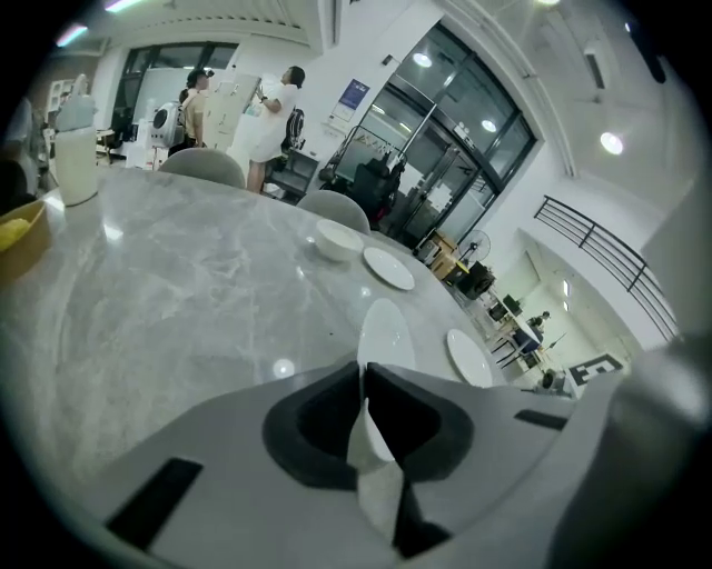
Who's closer to the camera, the spot at (471, 239) or the spot at (383, 139)? Answer: The spot at (383, 139)
closer one? the spot at (498, 275) / the spot at (447, 319) Answer: The spot at (447, 319)
In this picture, how far from the camera is the spot at (286, 201)? I need it in cm. Answer: 238 cm
How far is the spot at (492, 195) from me, looking through this camera? I need it in cm. Answer: 326 cm
Let me know the depth of the spot at (463, 146). I need it in cm. Answer: 250 cm
